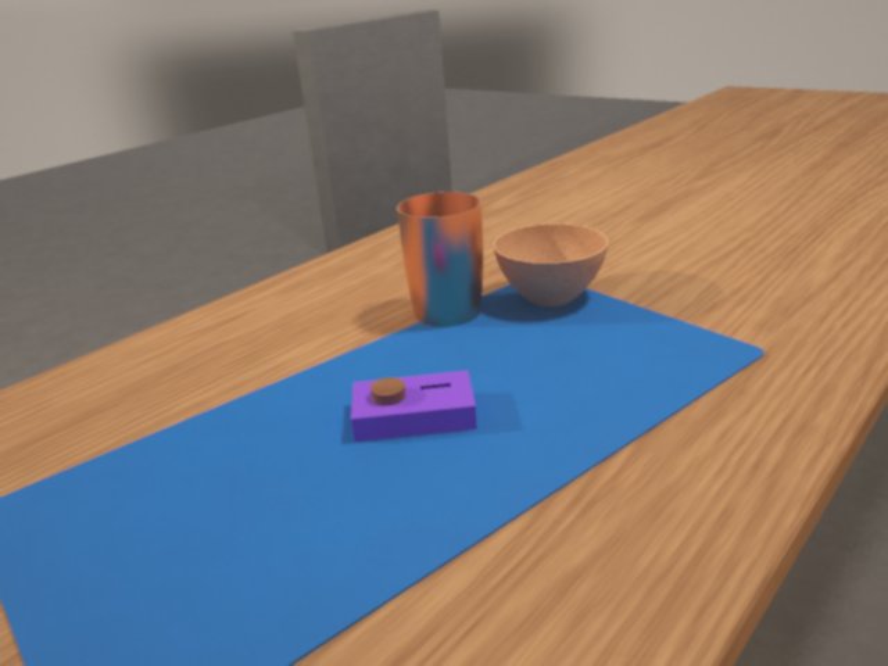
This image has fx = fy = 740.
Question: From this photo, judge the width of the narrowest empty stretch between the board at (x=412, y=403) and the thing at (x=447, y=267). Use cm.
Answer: 11.4

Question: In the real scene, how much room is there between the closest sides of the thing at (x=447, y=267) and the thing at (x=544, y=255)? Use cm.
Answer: 1.2

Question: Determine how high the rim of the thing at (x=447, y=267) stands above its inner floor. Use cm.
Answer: 10.2

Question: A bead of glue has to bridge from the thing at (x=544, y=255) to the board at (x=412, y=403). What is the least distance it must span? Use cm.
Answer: 13.7

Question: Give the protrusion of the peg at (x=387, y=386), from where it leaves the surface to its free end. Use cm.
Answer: 0.9

